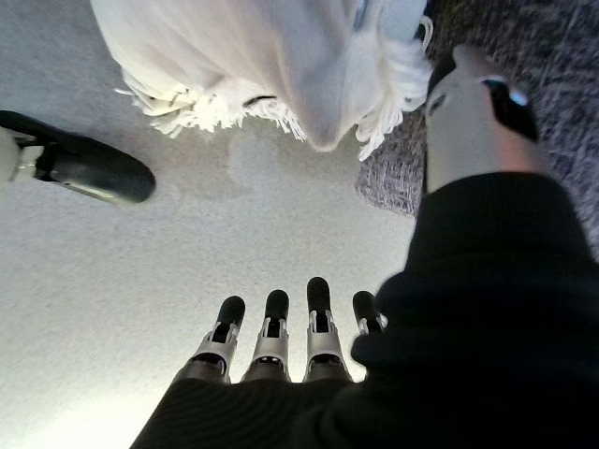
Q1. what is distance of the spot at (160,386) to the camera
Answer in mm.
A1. roughly 475 mm

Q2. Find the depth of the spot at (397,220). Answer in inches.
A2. roughly 21.4 in

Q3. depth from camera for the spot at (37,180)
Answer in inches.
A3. roughly 13.6 in

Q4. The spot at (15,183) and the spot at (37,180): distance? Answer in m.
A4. roughly 0.024 m

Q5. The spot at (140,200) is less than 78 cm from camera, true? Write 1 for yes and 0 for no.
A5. 1

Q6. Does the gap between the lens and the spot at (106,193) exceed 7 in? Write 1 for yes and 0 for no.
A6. 1

